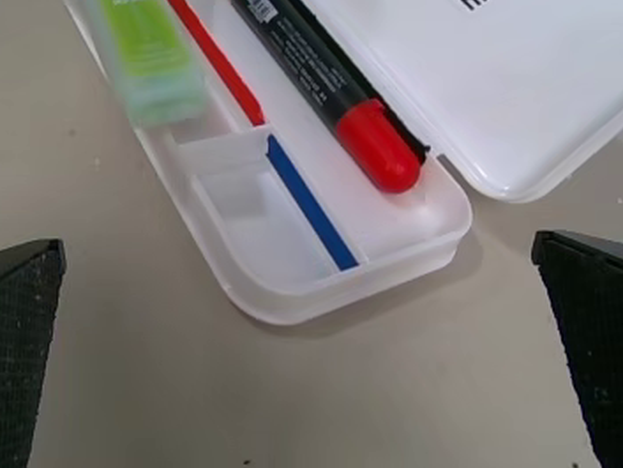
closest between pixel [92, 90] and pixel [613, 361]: pixel [613, 361]
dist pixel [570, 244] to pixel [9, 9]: 0.245 meters
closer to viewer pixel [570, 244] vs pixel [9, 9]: pixel [570, 244]
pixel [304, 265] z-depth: 0.230 meters
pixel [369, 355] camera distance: 0.217 meters
